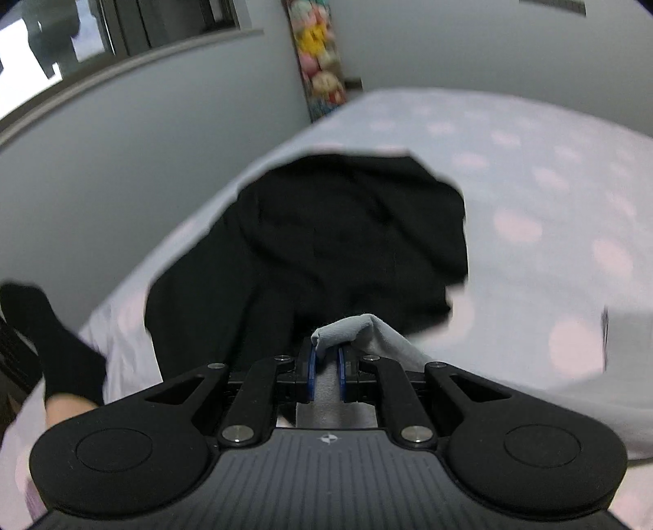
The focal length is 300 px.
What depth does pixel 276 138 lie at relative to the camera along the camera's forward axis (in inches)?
66.88

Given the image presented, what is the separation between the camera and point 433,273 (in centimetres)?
30.1

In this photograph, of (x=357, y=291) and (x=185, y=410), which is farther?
(x=357, y=291)

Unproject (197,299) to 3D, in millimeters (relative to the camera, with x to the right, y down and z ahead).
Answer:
(-142, 30, 310)

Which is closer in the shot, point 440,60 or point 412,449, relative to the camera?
point 412,449

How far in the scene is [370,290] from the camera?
29.0 cm

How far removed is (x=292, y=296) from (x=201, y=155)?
1.278 metres

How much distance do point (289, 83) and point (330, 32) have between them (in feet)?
1.466

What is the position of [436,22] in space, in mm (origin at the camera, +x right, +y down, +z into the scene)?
(620, -1432, 1222)

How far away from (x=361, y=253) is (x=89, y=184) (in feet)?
3.675

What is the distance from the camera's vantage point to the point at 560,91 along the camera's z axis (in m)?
1.109

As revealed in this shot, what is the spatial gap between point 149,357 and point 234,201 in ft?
0.832

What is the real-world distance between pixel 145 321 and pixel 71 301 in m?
0.977

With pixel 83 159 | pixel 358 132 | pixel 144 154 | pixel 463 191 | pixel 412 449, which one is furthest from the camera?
pixel 144 154

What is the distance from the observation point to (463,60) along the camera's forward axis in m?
1.321

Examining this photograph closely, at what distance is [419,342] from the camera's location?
0.845ft

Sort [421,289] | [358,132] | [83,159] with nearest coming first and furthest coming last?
[421,289] < [358,132] < [83,159]

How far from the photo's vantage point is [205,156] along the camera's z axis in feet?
4.279

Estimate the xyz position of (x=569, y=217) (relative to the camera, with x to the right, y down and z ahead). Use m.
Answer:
(0.344, -0.077, 0.328)

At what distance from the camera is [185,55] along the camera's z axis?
1.033 meters

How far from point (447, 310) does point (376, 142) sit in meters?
0.446

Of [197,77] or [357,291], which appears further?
[197,77]

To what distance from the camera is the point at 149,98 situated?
971 millimetres
